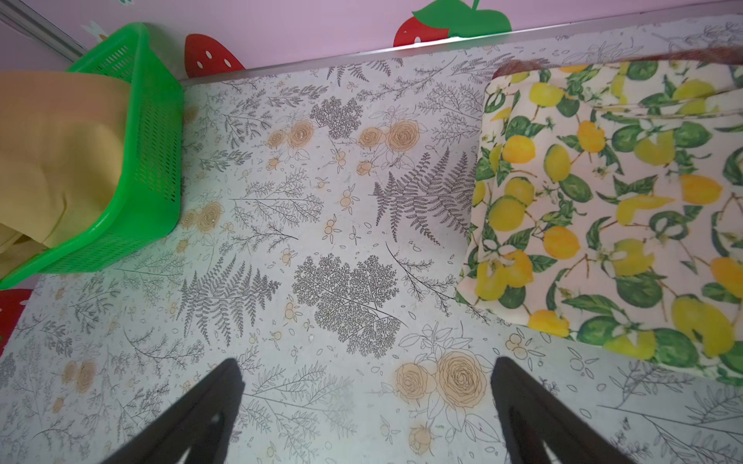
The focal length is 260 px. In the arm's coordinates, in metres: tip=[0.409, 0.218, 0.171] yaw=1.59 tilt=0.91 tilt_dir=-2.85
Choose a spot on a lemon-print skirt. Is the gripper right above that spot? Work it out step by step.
Lemon-print skirt: pixel (605, 256)
Going straight down, the gripper lands at: (422, 355)
Offset right in the image ≈ 0.127 m
Offset up in the image ≈ 0.056 m
Image right, in the arm's axes = (cos(yaw), sin(yaw)) = (cos(1.59), sin(1.59)) = (-0.019, 1.000)
Image up, in the arm's axes = (-sin(yaw), cos(yaw)) = (-1.000, -0.019)
Move = offset right × image right + offset up × image up = 0.127 × (-0.019, 1.000) + 0.056 × (-1.000, -0.019) = (-0.058, 0.126) m
New position = tip + move = (0.409, 0.218) + (-0.058, 0.126) = (0.351, 0.344) m
Distance to move = √((-0.058)² + 0.126²) = 0.139 m
Lined up (within 0.02 m)? 0.139 ≥ 0.02, so no
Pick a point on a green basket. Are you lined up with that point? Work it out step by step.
Green basket: pixel (137, 219)
Going straight down, the gripper lands at: (422, 355)
Offset right in the image ≈ -0.339 m
Offset up in the image ≈ 0.148 m
Image right, in the arm's axes = (cos(yaw), sin(yaw)) = (cos(1.59), sin(1.59)) = (-0.019, 1.000)
Image up, in the arm's axes = (-sin(yaw), cos(yaw)) = (-1.000, -0.019)
Move = offset right × image right + offset up × image up = -0.339 × (-0.019, 1.000) + 0.148 × (-1.000, -0.019) = (-0.142, -0.342) m
New position = tip + move = (0.409, 0.218) + (-0.142, -0.342) = (0.267, -0.124) m
Distance to move = √((-0.142)² + (-0.342)²) = 0.370 m
Lined up (within 0.02 m)? 0.370 ≥ 0.02, so no
